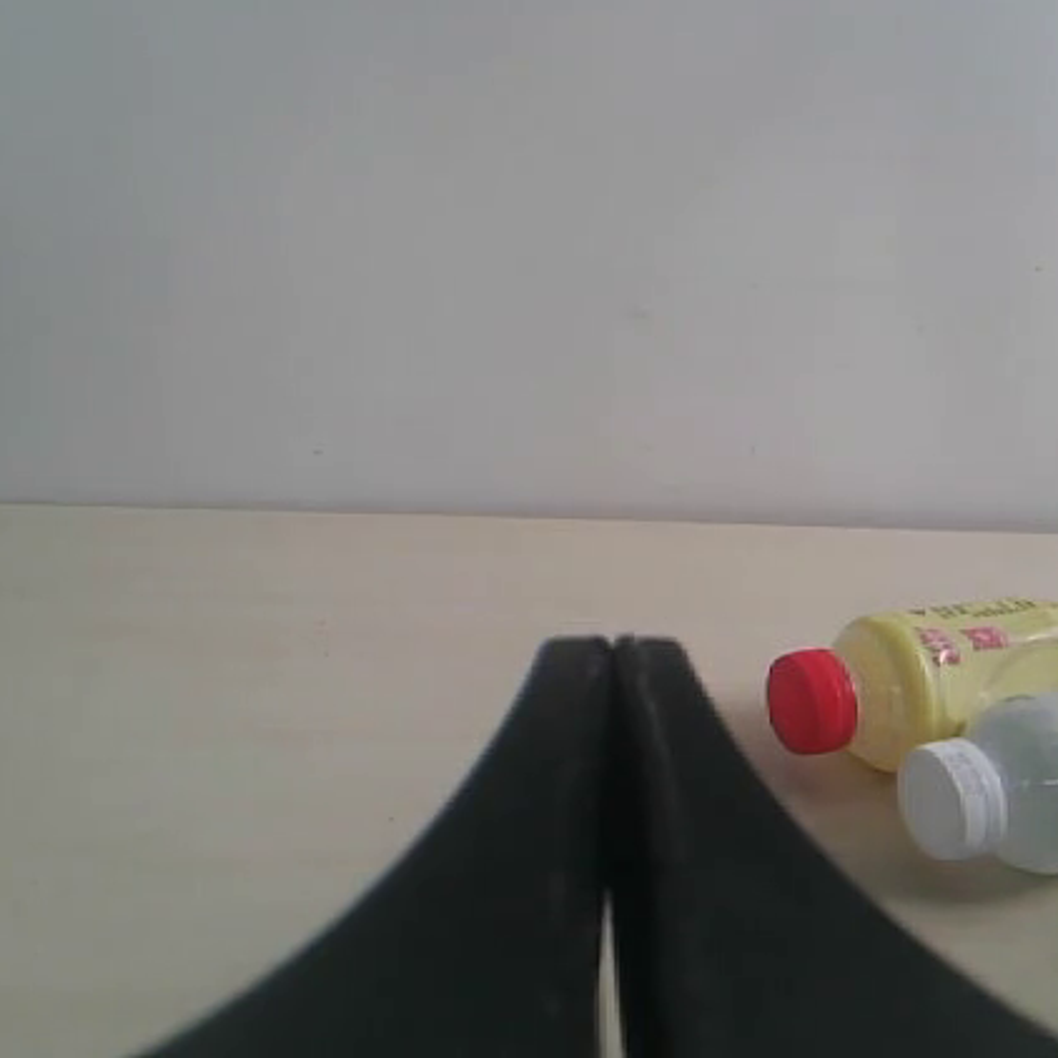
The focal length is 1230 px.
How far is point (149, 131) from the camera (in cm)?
62.2
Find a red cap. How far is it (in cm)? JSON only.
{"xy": [811, 700], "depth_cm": 49.1}
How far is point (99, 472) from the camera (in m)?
0.680
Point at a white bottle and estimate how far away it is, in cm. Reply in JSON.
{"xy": [1056, 783], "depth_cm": 43.6}
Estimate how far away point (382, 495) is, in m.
0.710
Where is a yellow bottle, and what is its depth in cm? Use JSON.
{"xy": [901, 683], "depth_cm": 48.9}
